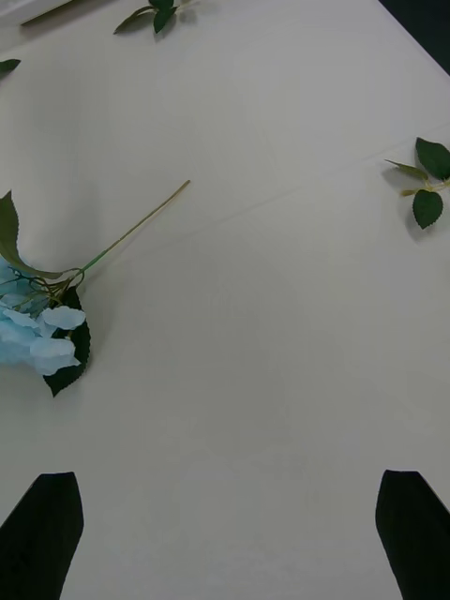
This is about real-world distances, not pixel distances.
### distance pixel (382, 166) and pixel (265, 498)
35.4 cm

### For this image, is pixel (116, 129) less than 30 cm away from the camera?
No

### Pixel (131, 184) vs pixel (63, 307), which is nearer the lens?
Pixel (63, 307)

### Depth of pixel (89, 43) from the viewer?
57.6 cm

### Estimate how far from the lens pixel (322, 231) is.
38.6 cm

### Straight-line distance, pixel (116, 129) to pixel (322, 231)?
31.6 cm

